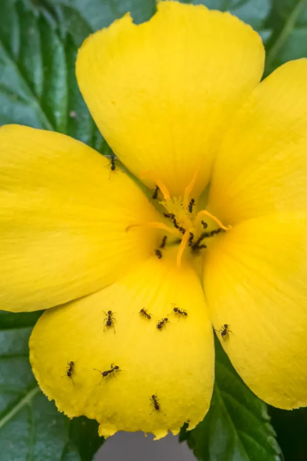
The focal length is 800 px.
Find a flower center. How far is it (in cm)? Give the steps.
Pixel: (182, 220)
Opposite edges: (144, 172), (204, 248)
Apparent size = √((204 - 144)² + (248 - 172)²) = 97 px
Physical size ≈ 1.4 cm
Depth = focal length · physical size / apparent size = 800 · 1.4 / 97 = 11.5 cm
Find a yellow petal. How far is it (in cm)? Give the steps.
Pixel: (131, 351)
Opposite edges: (39, 382), (211, 325)
Apparent size = √((211 - 39)² + (382 - 325)²) = 181 px
Physical size ≈ 2.3 cm
Depth = focal length · physical size / apparent size = 800 · 2.3 / 181 = 10.2 cm
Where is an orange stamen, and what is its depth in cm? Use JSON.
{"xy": [154, 226], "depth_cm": 10.8}
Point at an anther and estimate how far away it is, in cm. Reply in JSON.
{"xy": [212, 217], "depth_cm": 10.5}
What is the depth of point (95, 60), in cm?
10.4
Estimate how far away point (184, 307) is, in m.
0.104
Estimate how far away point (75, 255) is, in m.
0.103
